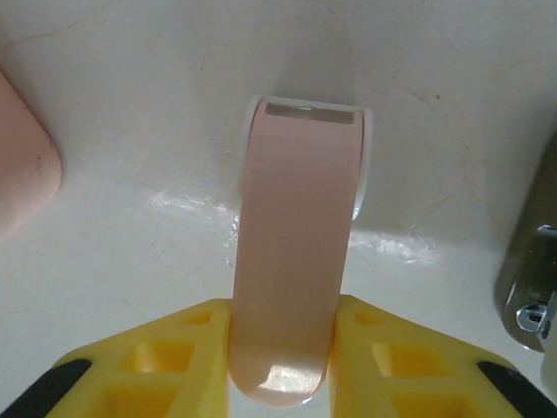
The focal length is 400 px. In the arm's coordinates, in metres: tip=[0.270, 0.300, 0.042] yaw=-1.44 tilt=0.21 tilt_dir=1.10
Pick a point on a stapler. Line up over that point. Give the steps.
Stapler: at (294, 226)
Where the gripper would land: (282, 317)
Gap right in the picture: about 0.004 m
Gap up in the picture: about 0.028 m
Picture right, in the arm's axes = (cos(yaw), sin(yaw)) = (cos(-1.44), sin(-1.44)) = (0.130, -0.991)
Picture up, in the arm's axes = (-sin(yaw), cos(yaw)) = (0.991, 0.130)
Move = gap right * picture right + gap up * picture up = 0.004 * (0.130, -0.991) + 0.028 * (0.991, 0.130) = (0.028, 0.000) m
New position = tip + move = (0.270, 0.300) + (0.028, 0.000) = (0.298, 0.300) m
Distance to move = sqrt(0.028^2 + 0.000^2) = 0.028 m
Already lined up (within 0.02 m)? 0.028 >= 0.02, so no
